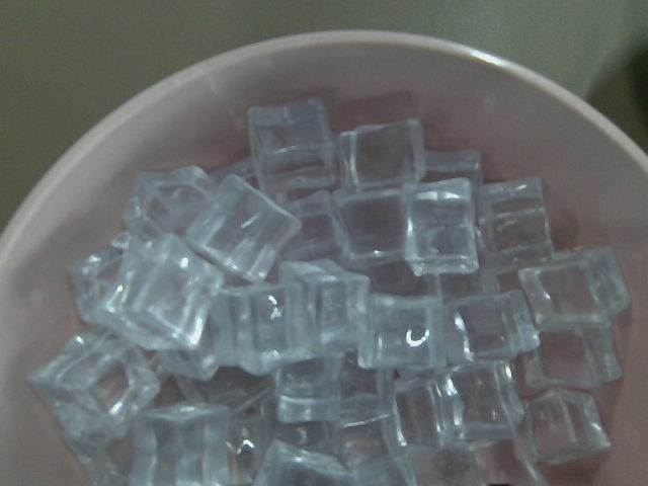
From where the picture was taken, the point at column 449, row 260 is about 14.7 centimetres away.
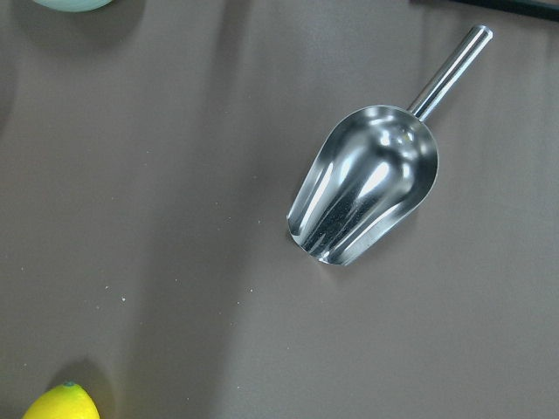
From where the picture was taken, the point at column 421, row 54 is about 38.9 centimetres away.
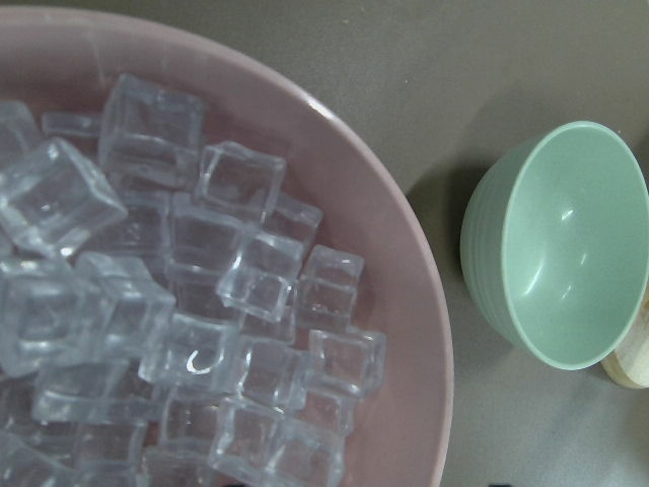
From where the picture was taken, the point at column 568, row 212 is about 30.7 centimetres away.
